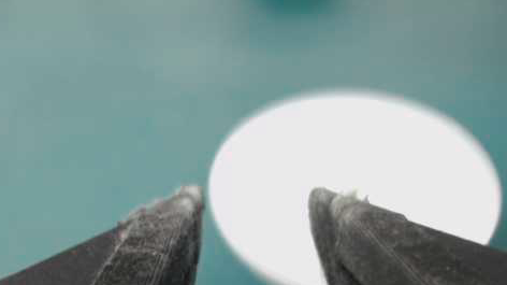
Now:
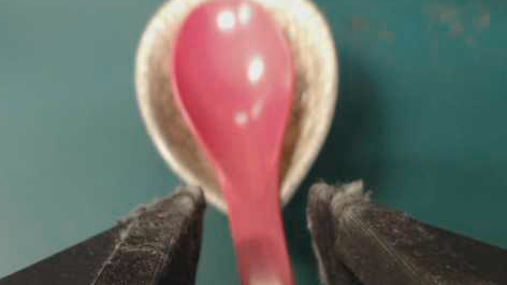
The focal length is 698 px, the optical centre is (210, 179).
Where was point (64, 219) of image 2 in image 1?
out of view
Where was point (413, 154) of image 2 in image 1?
out of view
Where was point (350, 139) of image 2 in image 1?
out of view
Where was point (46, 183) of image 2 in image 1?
out of view
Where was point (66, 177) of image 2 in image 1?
out of view
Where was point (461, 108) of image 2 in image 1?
out of view
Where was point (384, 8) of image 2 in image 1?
out of view
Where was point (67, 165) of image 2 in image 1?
out of view
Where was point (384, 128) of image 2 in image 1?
out of view
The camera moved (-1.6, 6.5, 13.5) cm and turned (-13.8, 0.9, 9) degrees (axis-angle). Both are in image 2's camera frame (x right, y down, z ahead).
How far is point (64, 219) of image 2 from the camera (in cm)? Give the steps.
Match in image 1: out of view, so can't triangulate
Depth ≈ 23.5 cm
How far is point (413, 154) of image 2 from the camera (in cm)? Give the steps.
Match in image 1: out of view, so can't triangulate
Depth ≈ 22.8 cm
